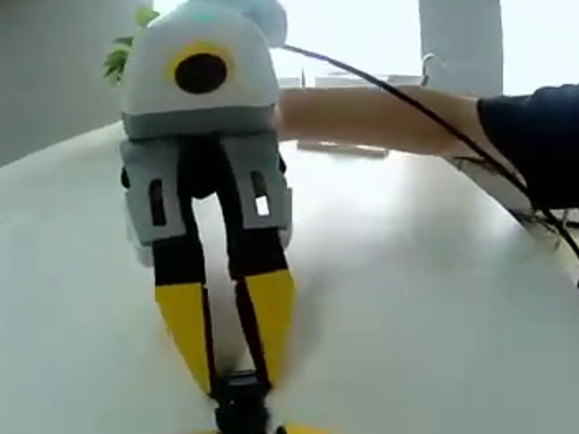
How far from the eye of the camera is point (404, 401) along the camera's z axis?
0.137 meters

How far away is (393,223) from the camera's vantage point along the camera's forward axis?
1.034ft

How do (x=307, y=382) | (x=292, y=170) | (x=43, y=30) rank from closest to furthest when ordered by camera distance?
(x=307, y=382), (x=292, y=170), (x=43, y=30)

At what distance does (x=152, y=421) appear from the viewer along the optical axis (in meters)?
0.123

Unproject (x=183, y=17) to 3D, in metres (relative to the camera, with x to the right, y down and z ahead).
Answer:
(-0.038, -0.081, 0.120)

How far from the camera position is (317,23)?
6.726 feet

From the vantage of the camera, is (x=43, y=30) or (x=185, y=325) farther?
(x=43, y=30)

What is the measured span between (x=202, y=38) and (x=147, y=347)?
0.151 meters

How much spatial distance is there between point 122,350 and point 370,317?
0.458ft

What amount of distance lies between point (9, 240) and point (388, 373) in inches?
14.88

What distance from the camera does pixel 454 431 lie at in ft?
0.394

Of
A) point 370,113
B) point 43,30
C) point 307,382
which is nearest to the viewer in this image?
point 307,382

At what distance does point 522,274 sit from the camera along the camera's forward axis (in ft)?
0.782

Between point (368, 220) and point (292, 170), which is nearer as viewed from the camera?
point (368, 220)

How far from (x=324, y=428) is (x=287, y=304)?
5.6 centimetres

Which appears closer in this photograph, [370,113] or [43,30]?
[370,113]

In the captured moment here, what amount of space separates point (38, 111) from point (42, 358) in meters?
2.736

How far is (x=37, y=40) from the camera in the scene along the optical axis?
1855mm

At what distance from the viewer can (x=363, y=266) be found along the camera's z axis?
24.5 centimetres

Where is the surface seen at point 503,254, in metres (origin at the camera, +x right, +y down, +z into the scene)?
(0.189, 0.025, 0.266)

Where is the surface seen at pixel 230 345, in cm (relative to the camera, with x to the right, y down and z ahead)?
(-3.0, 6.6, 17.1)

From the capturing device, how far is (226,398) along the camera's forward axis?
12.9cm

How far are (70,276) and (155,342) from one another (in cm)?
11.4
